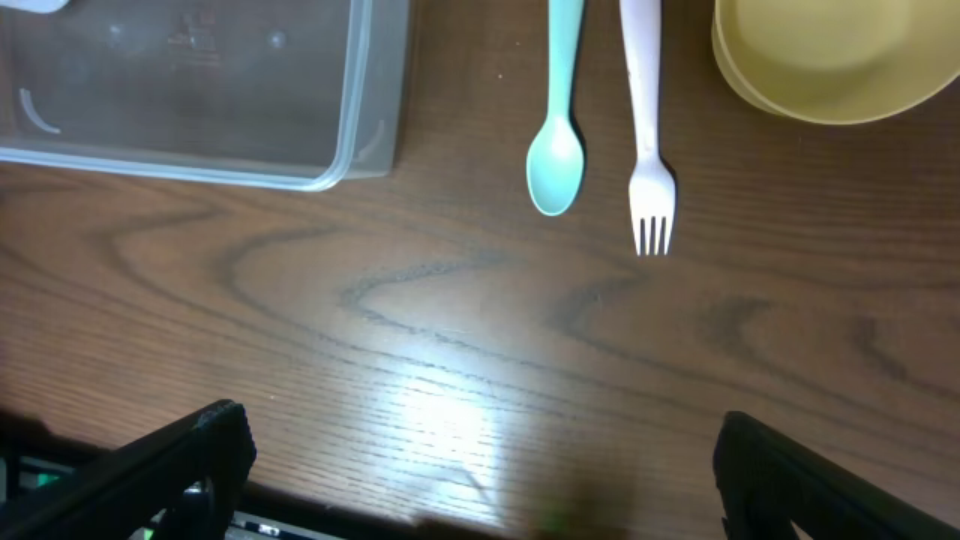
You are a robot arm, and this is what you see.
<question>what in-plane offset gets the end effector aligned with the yellow bowl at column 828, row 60 in the wrist cam view
In inches, please. Number only. Count right and up as positive.</question>
<answer>[7.5, 2.6]</answer>
<question>Along the approach direction, how far is the yellow bowl past the fingertips, in inches? Number only.</question>
<answer>8.5</answer>
